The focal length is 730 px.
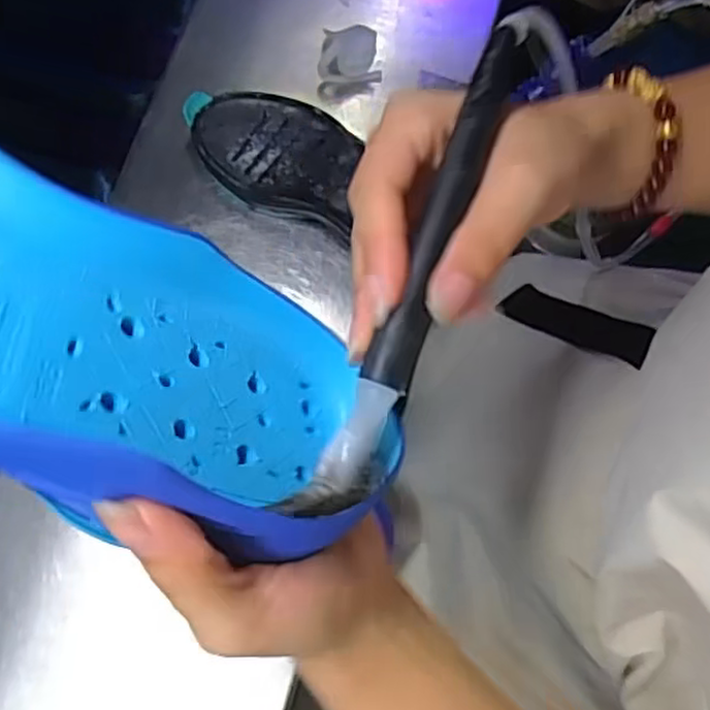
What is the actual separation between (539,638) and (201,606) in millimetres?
262

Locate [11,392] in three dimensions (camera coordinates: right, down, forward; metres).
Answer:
(-0.083, 0.009, 0.176)

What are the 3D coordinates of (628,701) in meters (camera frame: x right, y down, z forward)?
(0.122, 0.154, 0.323)

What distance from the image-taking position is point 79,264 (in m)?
0.20

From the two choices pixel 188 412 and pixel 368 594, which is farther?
pixel 368 594

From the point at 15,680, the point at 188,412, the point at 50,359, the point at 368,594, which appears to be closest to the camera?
the point at 50,359

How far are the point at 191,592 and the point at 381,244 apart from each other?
0.11 m

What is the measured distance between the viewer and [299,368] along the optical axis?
9.64 inches

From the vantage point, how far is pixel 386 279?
215mm

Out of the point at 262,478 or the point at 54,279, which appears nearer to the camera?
the point at 54,279

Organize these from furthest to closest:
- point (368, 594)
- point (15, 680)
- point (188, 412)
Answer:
point (15, 680)
point (368, 594)
point (188, 412)

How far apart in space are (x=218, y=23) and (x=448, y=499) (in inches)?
16.05

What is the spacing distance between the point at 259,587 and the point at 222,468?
1.39 inches

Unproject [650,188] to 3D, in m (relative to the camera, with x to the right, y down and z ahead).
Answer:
(0.124, -0.070, 0.302)

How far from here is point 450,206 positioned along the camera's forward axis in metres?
0.23

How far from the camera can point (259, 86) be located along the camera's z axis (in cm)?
58.8

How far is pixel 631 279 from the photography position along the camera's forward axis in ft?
1.60

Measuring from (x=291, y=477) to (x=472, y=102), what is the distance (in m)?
0.13

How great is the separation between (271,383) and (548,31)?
0.555 ft

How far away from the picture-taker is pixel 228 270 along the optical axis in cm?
22.0

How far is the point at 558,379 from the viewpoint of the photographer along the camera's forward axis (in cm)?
40.8

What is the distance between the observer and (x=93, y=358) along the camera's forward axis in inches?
7.67

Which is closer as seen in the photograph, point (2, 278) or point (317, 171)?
point (2, 278)
